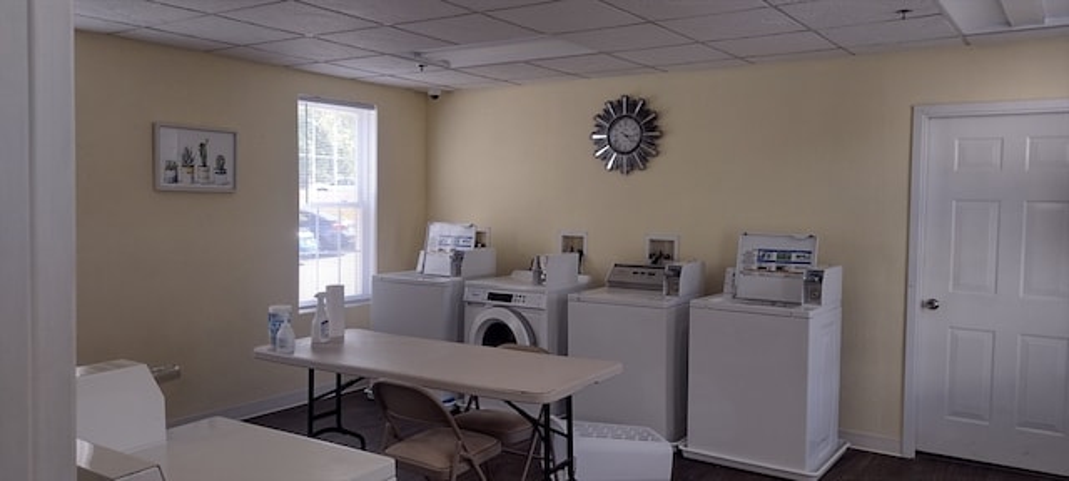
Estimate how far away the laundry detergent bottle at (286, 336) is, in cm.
388.9
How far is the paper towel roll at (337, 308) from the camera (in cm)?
412.9
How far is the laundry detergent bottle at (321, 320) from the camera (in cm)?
403.5
